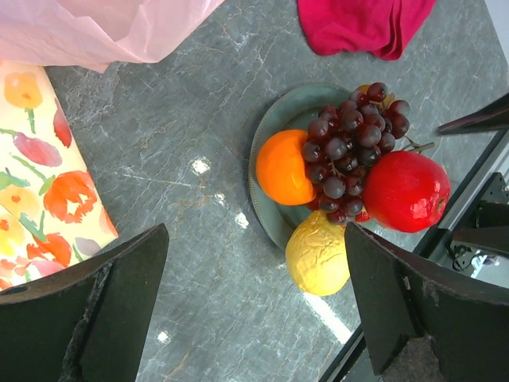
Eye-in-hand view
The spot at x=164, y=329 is 0 cm above the work surface.
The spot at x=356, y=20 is 2 cm above the work surface.
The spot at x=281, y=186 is 8 cm above the work surface.
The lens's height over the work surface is 33 cm.
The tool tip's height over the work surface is 20 cm.
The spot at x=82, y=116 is 0 cm above the work surface.
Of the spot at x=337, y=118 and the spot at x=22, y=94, the spot at x=22, y=94 is lower.
